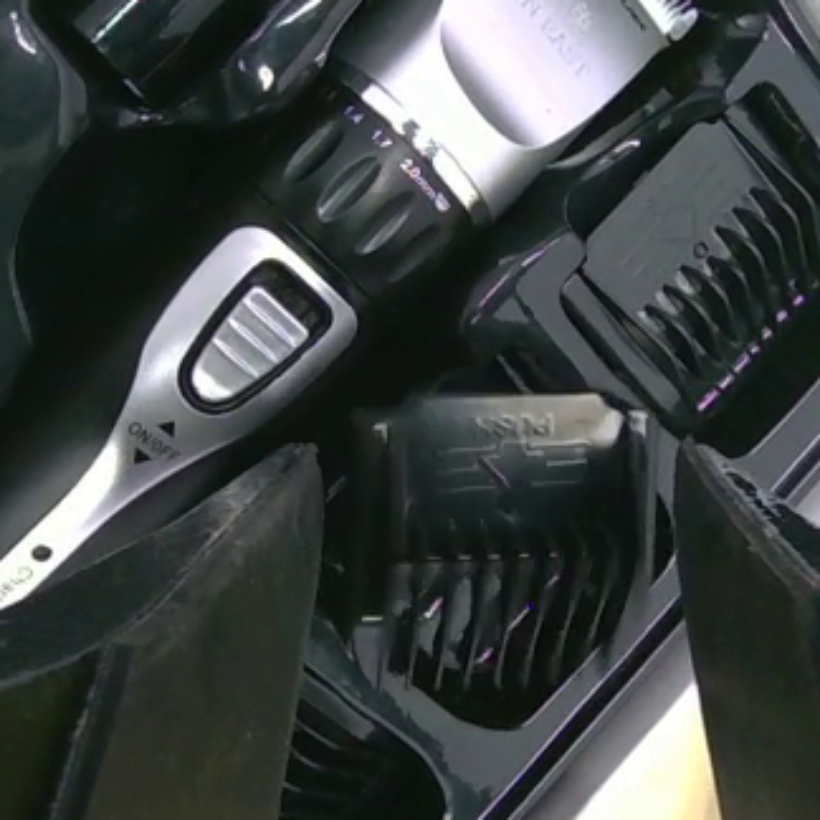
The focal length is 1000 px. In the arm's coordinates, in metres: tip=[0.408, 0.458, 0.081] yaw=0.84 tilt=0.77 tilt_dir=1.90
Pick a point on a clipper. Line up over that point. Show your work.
Clipper: pixel (530, 11)
Spot straight below the gripper: (468, 443)
Offset right in the picture ≈ 0.015 m
Offset up in the picture ≈ 0.067 m
Picture right, in the arm's axes = (cos(yaw), sin(yaw)) = (cos(0.84), sin(0.84)) = (0.667, 0.745)
Picture up, in the arm's axes = (-sin(yaw), cos(yaw)) = (-0.745, 0.667)
Move = offset right · picture right + offset up · picture up = 0.015 · (0.667, 0.745) + 0.067 · (-0.745, 0.667) = (-0.040, 0.056) m
New position = tip + move = (0.408, 0.458) + (-0.040, 0.056) = (0.368, 0.514) m
Length of the move = √((-0.040)² + 0.056²) = 0.069 m
Lined up before the move (within 0.02 m)? 0.069 ≥ 0.02, so no
